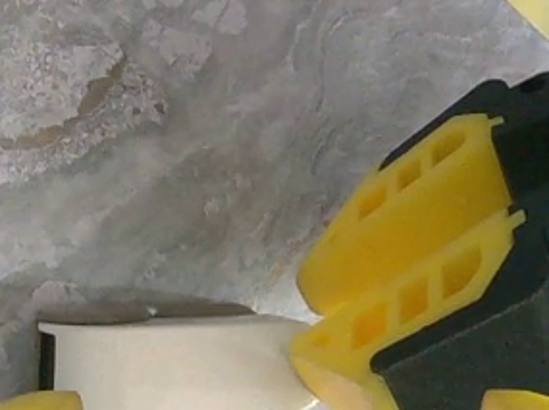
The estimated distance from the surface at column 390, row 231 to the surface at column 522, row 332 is 6cm.
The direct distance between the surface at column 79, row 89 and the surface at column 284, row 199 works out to 7cm.
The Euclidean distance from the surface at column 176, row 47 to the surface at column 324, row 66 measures 5cm.
